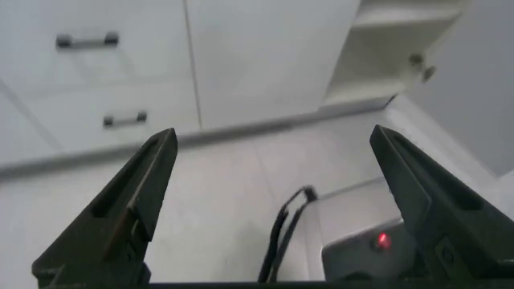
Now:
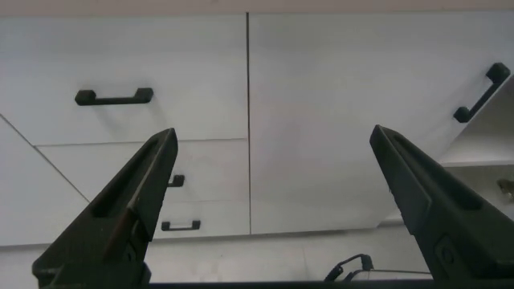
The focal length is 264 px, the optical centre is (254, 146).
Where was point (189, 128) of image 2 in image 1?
out of view
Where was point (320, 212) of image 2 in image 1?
[264, 91]
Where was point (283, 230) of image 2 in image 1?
[232, 123]
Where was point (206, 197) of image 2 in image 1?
[147, 72]
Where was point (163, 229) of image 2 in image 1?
[106, 127]
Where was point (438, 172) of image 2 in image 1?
on the gripper
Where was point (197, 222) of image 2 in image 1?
[144, 115]
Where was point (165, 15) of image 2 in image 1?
out of view
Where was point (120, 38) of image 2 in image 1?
out of view
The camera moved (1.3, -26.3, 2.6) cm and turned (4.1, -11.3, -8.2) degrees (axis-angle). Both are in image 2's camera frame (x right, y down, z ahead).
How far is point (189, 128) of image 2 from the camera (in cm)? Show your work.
In image 1: out of view, so can't triangulate
Depth by eye: about 42.6 cm
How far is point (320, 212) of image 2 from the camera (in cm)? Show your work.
In image 1: (264, 91)
Lens distortion: small
Corrected for the turn = (264, 91) rotated by (-4.1, 11.3, 8.2) degrees = (323, 115)
Shift in y = 115 - 212 = -97 px
Pixels from centre = 115 - 146 = -31 px
Depth = (focal length * move down - pixels from centre * move ahead) / shift = (264 * (-26.3) - (-31) * 2.6) / (-97) = (-6943.2 - (-80.6)) / (-97) = -6862.6 / (-97) = 70.7 cm
